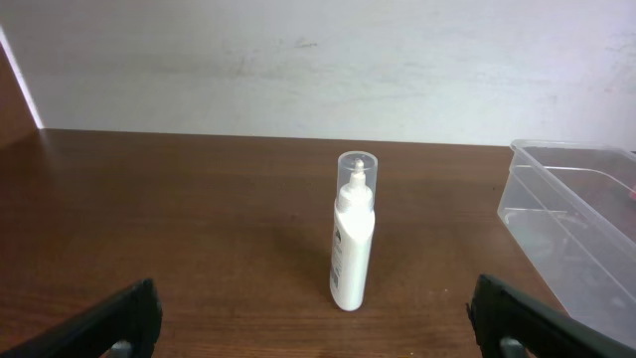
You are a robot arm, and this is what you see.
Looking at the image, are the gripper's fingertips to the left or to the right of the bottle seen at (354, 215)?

Left

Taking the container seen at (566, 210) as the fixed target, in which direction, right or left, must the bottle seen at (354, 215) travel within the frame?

Right

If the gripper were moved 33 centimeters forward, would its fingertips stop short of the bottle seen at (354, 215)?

No

